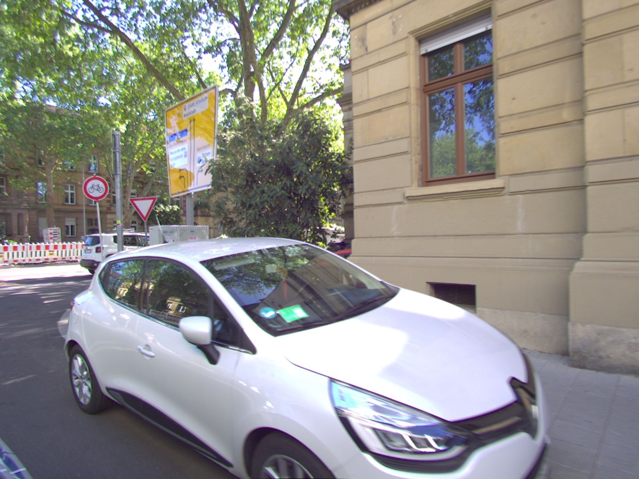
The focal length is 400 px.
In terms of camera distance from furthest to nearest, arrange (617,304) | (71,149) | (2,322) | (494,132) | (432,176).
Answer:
1. (71,149)
2. (2,322)
3. (432,176)
4. (494,132)
5. (617,304)

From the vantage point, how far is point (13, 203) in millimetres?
36594

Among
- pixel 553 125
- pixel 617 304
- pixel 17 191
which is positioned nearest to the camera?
pixel 617 304

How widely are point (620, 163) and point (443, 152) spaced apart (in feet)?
6.97

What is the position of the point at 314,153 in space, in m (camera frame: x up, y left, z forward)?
(1.59, 0.10, 7.59)

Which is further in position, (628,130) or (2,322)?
(2,322)

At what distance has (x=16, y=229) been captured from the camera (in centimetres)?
3675

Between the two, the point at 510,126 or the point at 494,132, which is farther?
the point at 494,132

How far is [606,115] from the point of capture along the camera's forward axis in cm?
386

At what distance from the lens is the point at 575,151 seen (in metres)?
4.32

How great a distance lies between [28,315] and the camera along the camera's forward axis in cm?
795

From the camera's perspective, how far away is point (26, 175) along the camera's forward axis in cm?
3295

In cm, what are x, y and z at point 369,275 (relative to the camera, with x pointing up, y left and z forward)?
(-27, -38, 308)

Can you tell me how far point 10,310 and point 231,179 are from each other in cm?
573

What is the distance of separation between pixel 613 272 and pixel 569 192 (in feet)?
3.18

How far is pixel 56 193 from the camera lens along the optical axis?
4179 cm

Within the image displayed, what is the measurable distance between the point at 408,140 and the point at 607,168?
234 centimetres

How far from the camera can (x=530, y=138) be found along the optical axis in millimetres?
4599

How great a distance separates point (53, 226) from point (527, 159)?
39418 mm

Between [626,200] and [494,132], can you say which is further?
[494,132]

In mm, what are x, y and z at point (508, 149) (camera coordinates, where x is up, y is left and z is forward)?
(1028, -2210, 4768)

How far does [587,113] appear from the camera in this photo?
426 centimetres

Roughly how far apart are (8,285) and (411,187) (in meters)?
14.1
